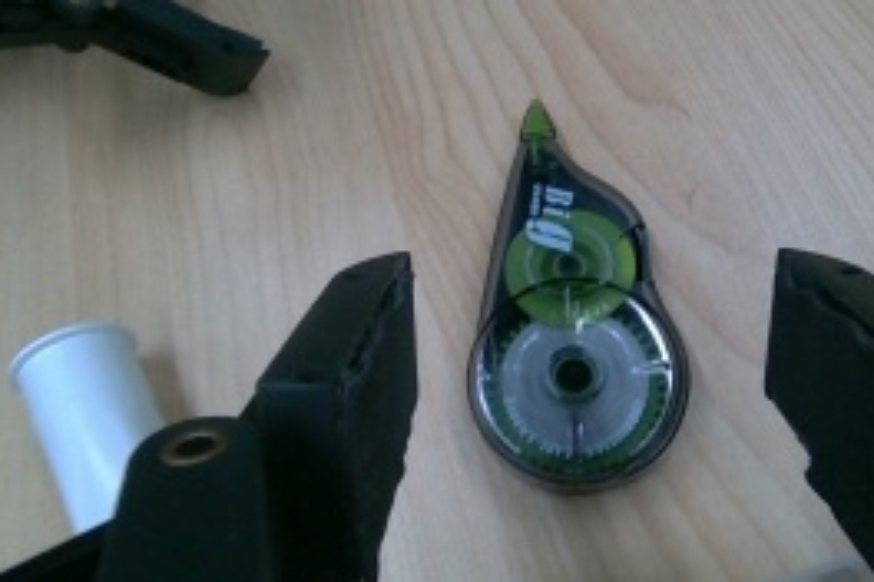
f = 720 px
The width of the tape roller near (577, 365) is 0.04 meters.
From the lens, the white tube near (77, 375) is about 0.16 meters away.
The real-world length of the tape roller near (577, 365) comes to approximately 0.07 meters.
